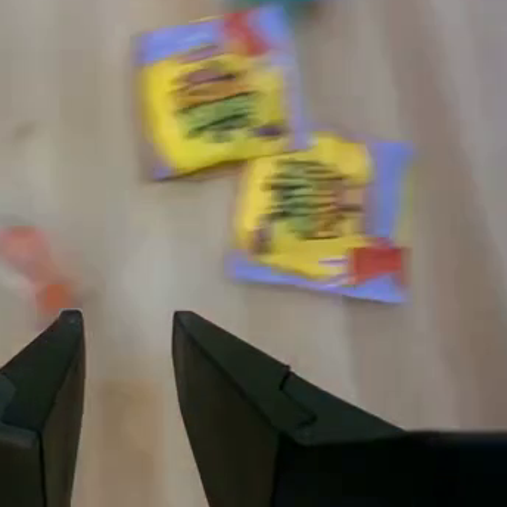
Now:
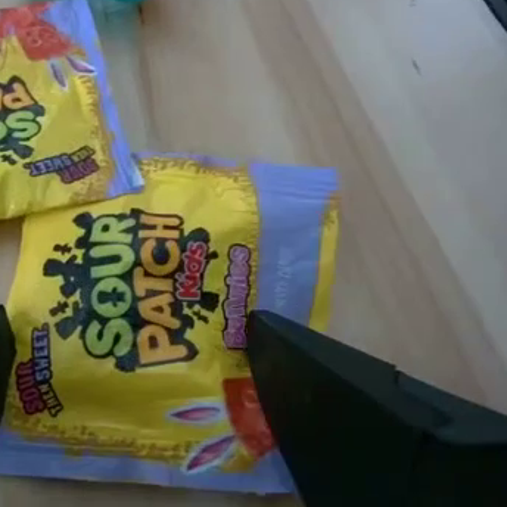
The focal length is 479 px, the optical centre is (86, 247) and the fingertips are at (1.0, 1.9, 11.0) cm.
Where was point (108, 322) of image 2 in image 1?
[295, 216]
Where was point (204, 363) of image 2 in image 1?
[344, 238]
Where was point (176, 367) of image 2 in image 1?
[329, 240]
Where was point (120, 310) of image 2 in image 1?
[302, 211]
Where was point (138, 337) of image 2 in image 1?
[312, 225]
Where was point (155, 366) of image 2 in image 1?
[319, 238]
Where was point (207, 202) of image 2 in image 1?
[348, 158]
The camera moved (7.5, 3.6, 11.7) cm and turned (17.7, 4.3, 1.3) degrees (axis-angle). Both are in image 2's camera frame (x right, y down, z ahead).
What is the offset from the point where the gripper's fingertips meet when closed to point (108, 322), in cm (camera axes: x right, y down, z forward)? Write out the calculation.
Same point in image 1: (295, 216)
Lens distortion: small
Without the rotation = (295, 216) rotated by (-17.7, -4.3, -1.3) degrees = (259, 361)
Shift in x = 259 - 108 = 151 px
Pixels from centre = 259 - 86 = 173 px
Depth = (focal length × move right - pixels from centre × move ahead) / shift = (479 × 7.5 - 173 × 11.7) / 151 = (3592.5 - 2024.1) / 151 = 1568.4 / 151 = 10.4 cm
Right of the camera = (x - centre x) × depth / focal length = (108 - 86) × 10.4 / 479 = 0.5 cm
Down from the camera = (y - centre y) × depth / focal length = (322 - 247) × 10.4 / 479 = 1.6 cm
From the fingertips = (right, down, depth) - fingertips = (0.5, 1.6, 10.4) - (1.0, 1.9, 11.0) = (-0.5, -0.3, -0.6) cm
Between the fingers? yes
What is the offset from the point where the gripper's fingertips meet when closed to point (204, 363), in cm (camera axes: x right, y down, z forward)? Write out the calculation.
Same point in image 1: (344, 238)
Lens distortion: small
Without the rotation = (344, 238) rotated by (-17.7, -4.3, -1.3) degrees = (310, 382)
Shift in x = 310 - 204 = 106 px
Pixels from centre = 310 - 86 = 224 px
Depth = (focal length × move right - pixels from centre × move ahead) / shift = (479 × 7.5 - 224 × 11.7) / 106 = (3592.5 - 2620.8) / 106 = 971.7 / 106 = 9.2 cm
Right of the camera = (x - centre x) × depth / focal length = (204 - 86) × 9.2 / 479 = 2.3 cm
Down from the camera = (y - centre y) × depth / focal length = (363 - 247) × 9.2 / 479 = 2.2 cm
From the fingertips = (right, down, depth) - fingertips = (2.3, 2.2, 9.2) - (1.0, 1.9, 11.0) = (1.3, 0.3, -1.8) cm
Between the fingers? yes
